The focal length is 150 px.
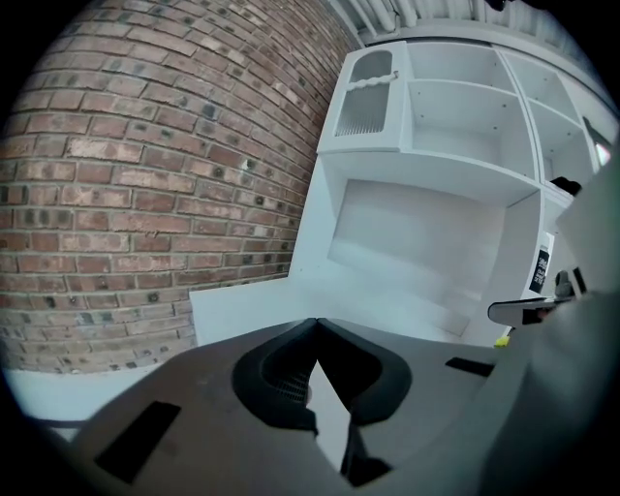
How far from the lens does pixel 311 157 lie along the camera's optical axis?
63.5 cm

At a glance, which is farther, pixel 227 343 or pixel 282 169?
pixel 282 169

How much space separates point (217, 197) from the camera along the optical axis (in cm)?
39.6

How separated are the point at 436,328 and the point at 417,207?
1.604 feet

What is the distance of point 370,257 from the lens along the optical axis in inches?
26.50

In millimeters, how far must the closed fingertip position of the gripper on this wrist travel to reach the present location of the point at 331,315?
323

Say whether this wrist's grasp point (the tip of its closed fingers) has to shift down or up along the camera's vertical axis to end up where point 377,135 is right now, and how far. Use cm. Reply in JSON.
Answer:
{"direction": "up", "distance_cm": 38.1}

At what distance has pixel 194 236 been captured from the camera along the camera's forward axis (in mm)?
376

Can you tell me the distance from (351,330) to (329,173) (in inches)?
23.33

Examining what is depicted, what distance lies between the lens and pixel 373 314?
0.447 metres

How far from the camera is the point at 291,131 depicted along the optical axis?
50.2cm

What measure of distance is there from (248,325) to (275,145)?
0.588 meters

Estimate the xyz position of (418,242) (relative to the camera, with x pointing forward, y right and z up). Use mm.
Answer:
(545, 447, 22)

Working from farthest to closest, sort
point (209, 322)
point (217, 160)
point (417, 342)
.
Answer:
1. point (217, 160)
2. point (209, 322)
3. point (417, 342)

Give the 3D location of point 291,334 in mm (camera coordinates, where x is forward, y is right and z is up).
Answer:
(82, -13, -53)

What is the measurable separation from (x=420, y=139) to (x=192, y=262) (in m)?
0.994

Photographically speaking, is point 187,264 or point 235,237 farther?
point 235,237

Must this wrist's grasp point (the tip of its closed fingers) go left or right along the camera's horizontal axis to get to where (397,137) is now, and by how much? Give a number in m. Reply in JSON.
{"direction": "right", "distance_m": 0.223}

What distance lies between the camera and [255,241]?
558mm

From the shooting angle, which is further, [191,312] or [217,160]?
[191,312]

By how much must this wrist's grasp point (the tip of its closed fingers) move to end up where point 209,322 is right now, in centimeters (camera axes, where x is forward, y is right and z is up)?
(13.8, -22.1, -10.1)

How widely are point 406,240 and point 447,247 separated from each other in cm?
17.4

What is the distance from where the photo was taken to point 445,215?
471 mm

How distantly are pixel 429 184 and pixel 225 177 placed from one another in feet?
2.290

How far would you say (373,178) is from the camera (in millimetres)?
577

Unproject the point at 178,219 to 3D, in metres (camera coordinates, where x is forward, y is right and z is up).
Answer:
(0.327, -0.380, 0.081)

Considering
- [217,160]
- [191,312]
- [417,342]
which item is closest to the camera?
[417,342]
